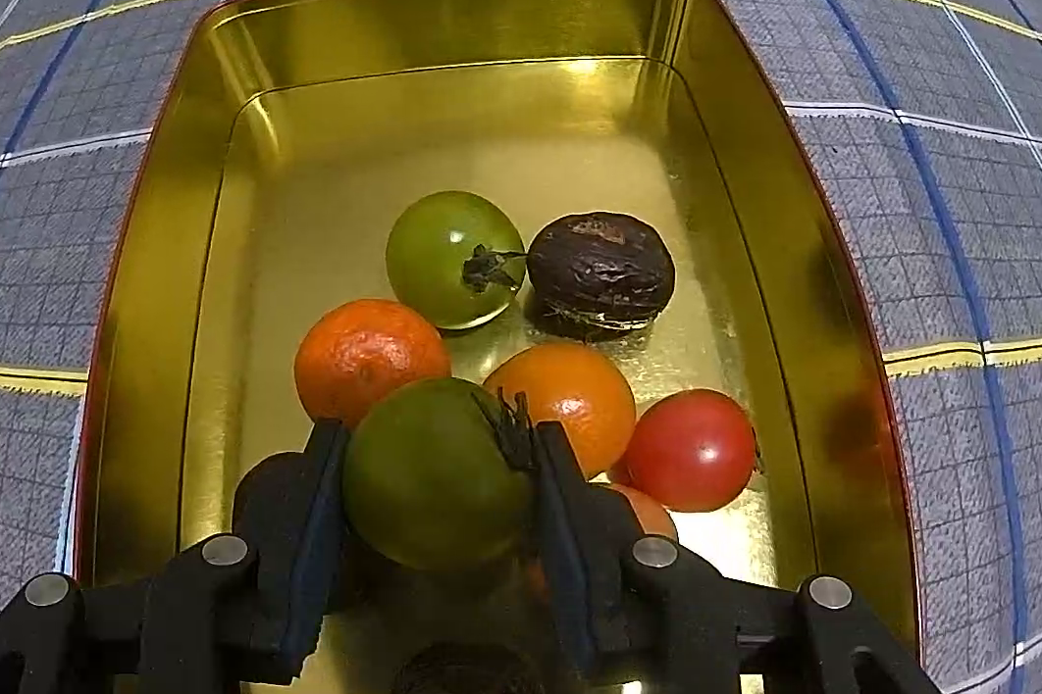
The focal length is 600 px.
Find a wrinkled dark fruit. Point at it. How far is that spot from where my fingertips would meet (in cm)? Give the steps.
Where the fingertips would meet: pixel (433, 436), depth ≈ 13.1 cm
Wrinkled dark fruit: pixel (599, 276), depth ≈ 14.1 cm
Forward = object depth − fingertip depth = 14.1 − 13.1 = 1.0 cm
Right of the fingertips ≈ 4.0 cm
Down from the fingertips ≈ -3.6 cm
Straight-line distance = √(forward² + right² + down²) = √(1.0² + 4.0² + (-3.6)²) = 5.5 cm
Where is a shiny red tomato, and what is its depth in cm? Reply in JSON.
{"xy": [690, 451], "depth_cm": 12.4}
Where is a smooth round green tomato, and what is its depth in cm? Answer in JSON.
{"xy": [433, 475], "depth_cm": 9.5}
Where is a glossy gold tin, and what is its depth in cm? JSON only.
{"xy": [159, 244], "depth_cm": 15.7}
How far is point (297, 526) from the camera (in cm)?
8.2
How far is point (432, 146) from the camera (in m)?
0.20
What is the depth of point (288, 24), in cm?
19.5
